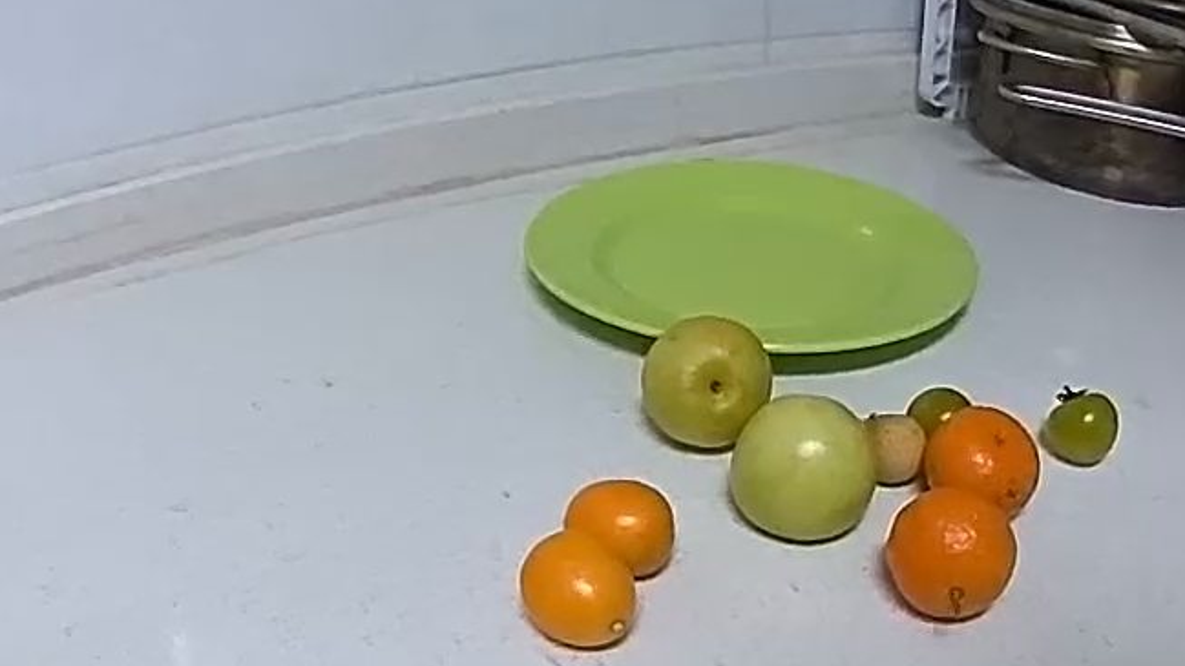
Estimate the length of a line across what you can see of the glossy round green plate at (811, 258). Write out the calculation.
Real span: about 22.3 cm
Edge pixels: (529, 231), (975, 281)
Apparent span = sqrt((975 - 529)^2 + (281 - 231)^2) = 449 px
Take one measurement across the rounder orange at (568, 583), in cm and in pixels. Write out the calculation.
Real span: about 3.7 cm
Edge pixels: (533, 548), (622, 637)
Apparent span = sqrt((622 - 533)^2 + (637 - 548)^2) = 126 px
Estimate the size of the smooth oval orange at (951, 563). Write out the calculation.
Real span: about 4.1 cm
Edge pixels: (951, 489), (951, 621)
Apparent span = 621 - 489 = 132 px
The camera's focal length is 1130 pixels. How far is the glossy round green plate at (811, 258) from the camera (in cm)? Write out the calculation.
Distance = focal length * real span / apparent span = 1130 * 22.3 / 449 = 56.1 cm
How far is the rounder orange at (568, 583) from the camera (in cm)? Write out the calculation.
Distance = focal length * real span / apparent span = 1130 * 3.7 / 126 = 33.2 cm
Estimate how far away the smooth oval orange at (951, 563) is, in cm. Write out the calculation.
Distance = focal length * real span / apparent span = 1130 * 4.1 / 132 = 35.1 cm
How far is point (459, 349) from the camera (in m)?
0.502
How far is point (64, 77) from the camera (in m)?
0.548
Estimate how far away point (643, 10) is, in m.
0.669
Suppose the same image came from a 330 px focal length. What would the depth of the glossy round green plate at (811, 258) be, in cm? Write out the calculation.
Distance = focal length * real span / apparent span = 330 * 22.3 / 449 = 16.4 cm
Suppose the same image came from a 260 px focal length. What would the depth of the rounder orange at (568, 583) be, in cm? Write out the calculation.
Distance = focal length * real span / apparent span = 260 * 3.7 / 126 = 7.6 cm
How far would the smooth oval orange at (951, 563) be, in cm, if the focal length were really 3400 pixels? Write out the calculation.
Distance = focal length * real span / apparent span = 3400 * 4.1 / 132 = 105.6 cm
